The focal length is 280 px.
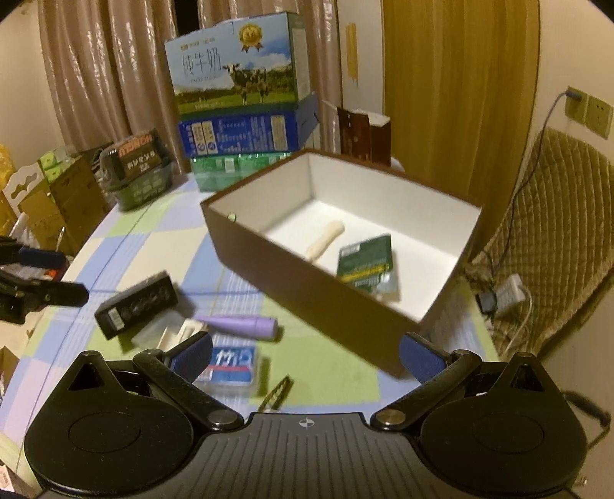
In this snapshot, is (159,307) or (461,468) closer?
(461,468)

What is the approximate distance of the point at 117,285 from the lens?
45.0 centimetres

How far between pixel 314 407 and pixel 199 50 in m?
0.62

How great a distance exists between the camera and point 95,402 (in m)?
0.05

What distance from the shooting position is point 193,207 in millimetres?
615

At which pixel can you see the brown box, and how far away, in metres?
[307, 299], 0.331 metres

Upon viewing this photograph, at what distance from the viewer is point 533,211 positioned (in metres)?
0.61

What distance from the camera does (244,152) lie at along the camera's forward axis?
571mm

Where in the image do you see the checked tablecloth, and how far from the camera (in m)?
(145, 245), 0.529 m

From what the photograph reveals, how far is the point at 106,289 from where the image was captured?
1.449 feet

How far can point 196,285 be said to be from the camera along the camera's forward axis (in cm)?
43.9

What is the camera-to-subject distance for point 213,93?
47.9 cm

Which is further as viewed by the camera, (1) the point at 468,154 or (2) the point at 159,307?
(1) the point at 468,154

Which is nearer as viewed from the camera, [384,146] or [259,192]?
[259,192]

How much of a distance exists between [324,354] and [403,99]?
0.64 meters

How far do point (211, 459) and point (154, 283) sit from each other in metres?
0.36

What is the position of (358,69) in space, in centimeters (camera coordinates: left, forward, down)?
(-18.3, 81.8, -68.2)

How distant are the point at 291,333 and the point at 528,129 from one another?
36.66 inches

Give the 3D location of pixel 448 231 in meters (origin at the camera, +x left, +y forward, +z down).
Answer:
(-0.225, 0.413, -0.054)
